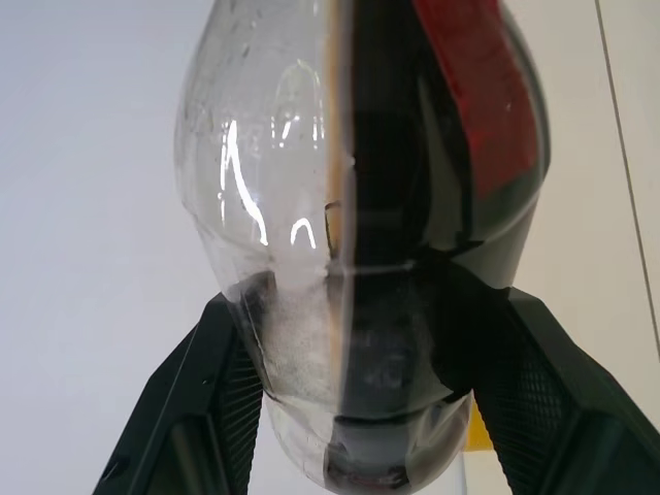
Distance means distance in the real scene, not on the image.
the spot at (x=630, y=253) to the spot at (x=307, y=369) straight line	32 cm.
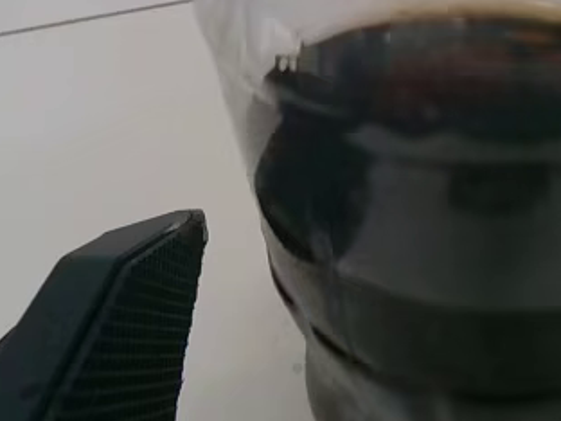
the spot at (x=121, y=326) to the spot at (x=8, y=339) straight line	1 cm.
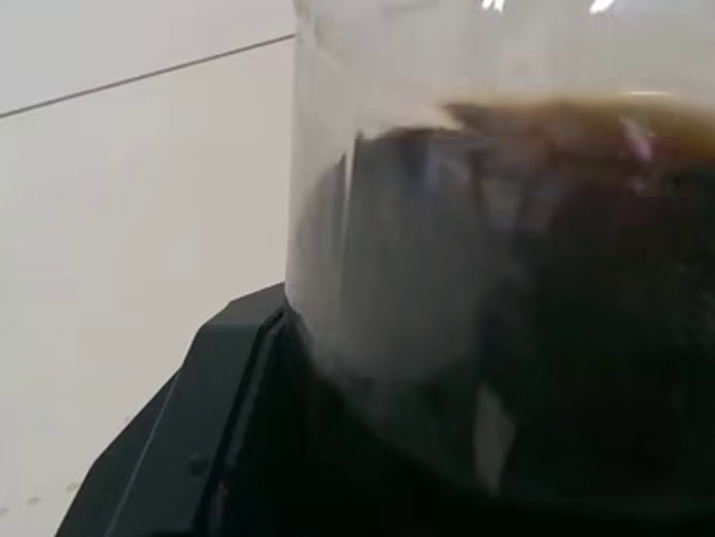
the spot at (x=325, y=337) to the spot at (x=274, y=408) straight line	1 cm.
